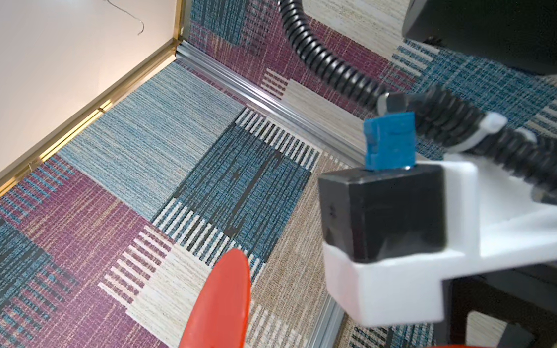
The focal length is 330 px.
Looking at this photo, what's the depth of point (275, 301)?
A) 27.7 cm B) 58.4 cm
B)
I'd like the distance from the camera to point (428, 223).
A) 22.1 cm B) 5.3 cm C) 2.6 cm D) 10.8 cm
D)
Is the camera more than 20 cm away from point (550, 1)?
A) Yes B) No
B)
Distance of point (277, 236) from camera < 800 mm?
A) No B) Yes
B)
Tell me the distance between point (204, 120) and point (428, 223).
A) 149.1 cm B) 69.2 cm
B)
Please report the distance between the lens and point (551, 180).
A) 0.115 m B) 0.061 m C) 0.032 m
A)
